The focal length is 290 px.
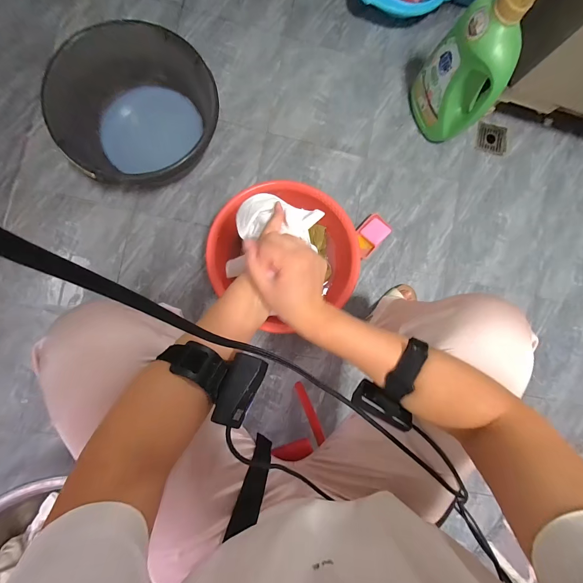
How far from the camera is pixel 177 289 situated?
2.673 ft

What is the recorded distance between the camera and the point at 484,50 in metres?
0.647

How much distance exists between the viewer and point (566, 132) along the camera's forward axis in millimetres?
957

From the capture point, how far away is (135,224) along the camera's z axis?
0.820 meters

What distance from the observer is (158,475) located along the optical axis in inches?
9.78

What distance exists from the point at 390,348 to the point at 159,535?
347 mm

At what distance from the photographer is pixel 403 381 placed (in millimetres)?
308

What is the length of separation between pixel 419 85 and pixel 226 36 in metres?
0.590

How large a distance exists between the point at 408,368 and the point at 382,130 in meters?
0.838

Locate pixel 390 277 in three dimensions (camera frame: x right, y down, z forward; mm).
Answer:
(300, -42, 875)

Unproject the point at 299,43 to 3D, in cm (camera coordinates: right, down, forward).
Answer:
(2.3, -76.0, 88.5)

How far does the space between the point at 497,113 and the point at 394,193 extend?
1.460 feet

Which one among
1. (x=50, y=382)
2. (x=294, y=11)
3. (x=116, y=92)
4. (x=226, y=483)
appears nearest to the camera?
(x=50, y=382)

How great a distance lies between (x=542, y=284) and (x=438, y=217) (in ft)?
1.362

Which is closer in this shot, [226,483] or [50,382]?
[50,382]

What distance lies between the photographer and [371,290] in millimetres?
860

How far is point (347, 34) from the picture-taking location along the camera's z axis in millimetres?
910

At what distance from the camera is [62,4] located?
807mm

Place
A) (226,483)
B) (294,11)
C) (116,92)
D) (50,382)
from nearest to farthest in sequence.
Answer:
(50,382)
(226,483)
(116,92)
(294,11)

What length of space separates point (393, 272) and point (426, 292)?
12.0 cm

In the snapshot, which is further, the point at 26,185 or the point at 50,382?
the point at 26,185

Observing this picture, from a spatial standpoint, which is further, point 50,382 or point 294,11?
point 294,11

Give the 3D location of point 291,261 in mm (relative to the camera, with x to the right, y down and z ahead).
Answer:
(0, -32, 302)
